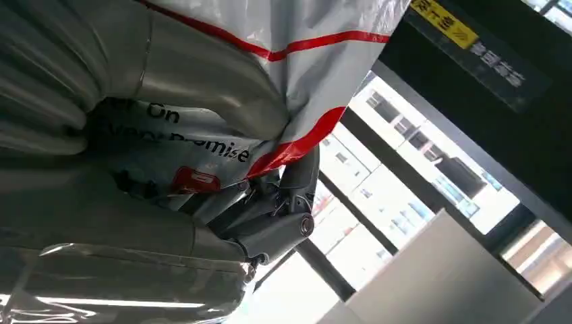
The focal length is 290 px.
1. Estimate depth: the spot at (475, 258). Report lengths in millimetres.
About 2206 mm from the camera.
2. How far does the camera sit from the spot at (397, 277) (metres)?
About 2.238 m from the camera.
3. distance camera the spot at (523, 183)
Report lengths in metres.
I'd estimate 0.295 m.
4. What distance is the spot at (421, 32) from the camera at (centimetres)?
Somewhere near 32.8 cm.
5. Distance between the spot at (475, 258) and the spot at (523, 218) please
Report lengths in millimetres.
Approximately 628 mm.
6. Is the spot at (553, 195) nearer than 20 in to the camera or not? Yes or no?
yes
